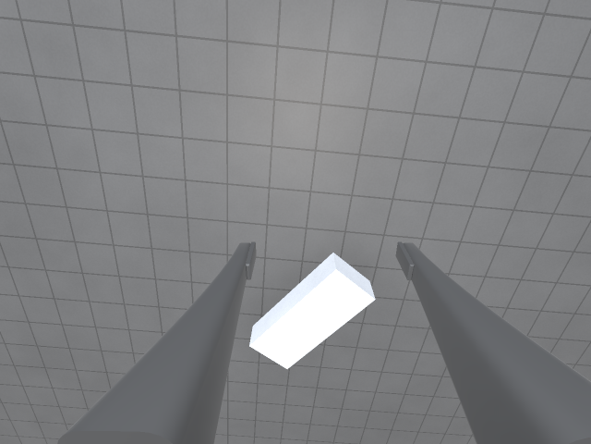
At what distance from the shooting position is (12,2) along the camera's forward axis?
13.1 centimetres

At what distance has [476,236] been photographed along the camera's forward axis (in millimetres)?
176

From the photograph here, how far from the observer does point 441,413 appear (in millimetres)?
244

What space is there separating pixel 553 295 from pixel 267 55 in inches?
8.12

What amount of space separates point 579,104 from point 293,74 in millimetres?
127

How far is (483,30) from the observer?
0.134 meters

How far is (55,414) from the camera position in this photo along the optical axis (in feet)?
0.822

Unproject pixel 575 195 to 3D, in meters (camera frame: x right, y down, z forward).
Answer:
(0.141, -0.013, 0.165)

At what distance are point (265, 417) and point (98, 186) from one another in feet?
0.657

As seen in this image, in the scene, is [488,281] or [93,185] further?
[488,281]

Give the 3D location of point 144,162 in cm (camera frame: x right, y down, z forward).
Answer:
(-7.4, -2.9, 16.0)

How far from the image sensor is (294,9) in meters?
0.131

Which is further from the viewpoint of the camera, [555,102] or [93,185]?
[93,185]

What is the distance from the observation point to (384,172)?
0.161 m

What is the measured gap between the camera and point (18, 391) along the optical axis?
0.239m

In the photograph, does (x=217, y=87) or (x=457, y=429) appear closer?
(x=217, y=87)

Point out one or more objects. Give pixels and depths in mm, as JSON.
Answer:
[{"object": "block", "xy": [311, 312], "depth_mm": 179}]

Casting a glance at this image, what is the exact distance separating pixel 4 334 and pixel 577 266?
35.1 centimetres
